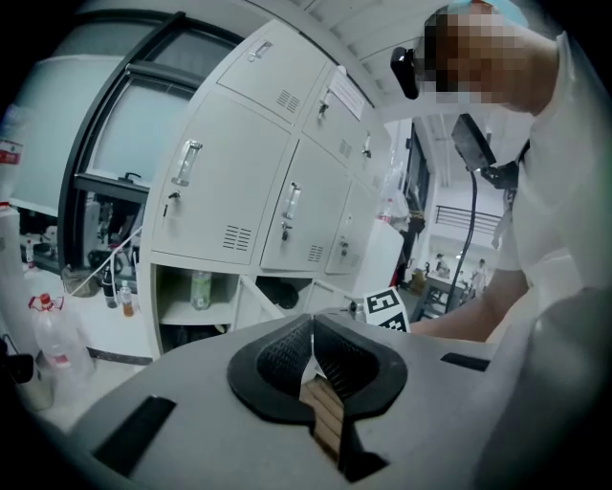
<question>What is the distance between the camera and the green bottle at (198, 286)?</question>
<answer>Roughly 0.425 metres.</answer>
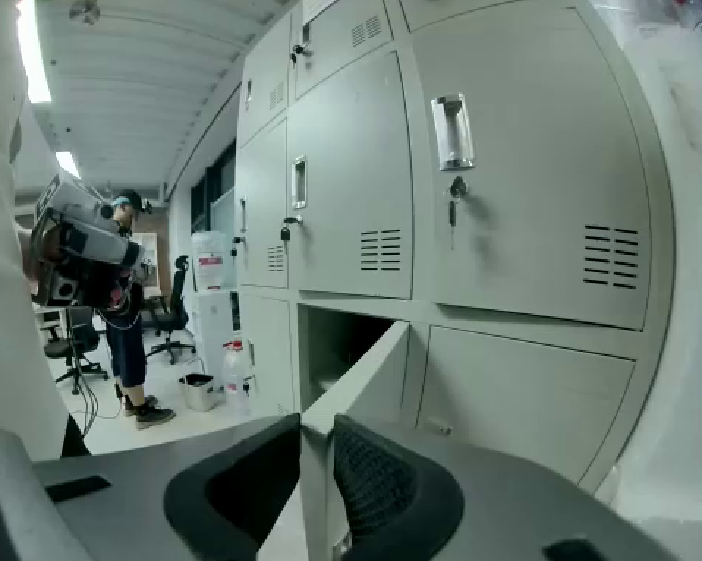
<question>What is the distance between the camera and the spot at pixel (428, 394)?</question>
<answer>Roughly 0.292 metres.</answer>
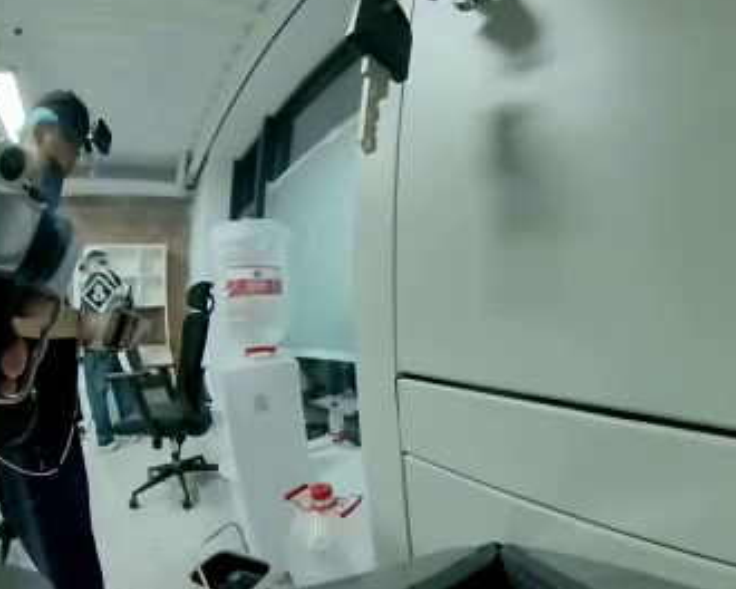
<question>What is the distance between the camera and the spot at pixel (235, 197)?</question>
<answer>Roughly 3.767 metres.</answer>
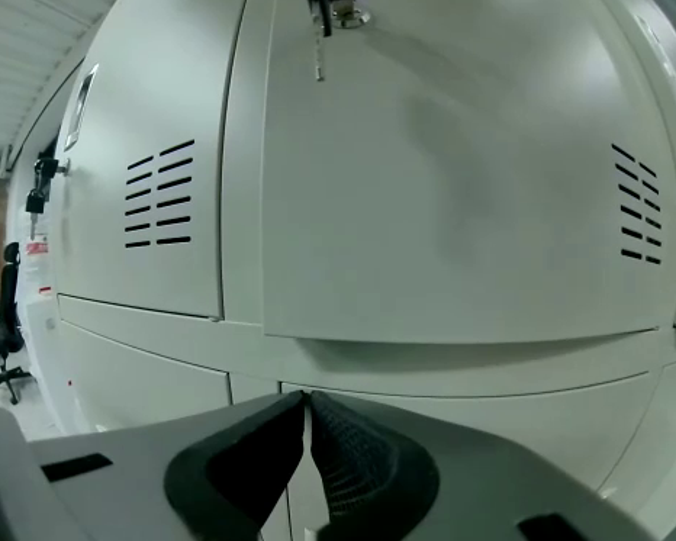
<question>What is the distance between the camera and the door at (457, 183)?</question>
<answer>Roughly 0.072 metres.</answer>
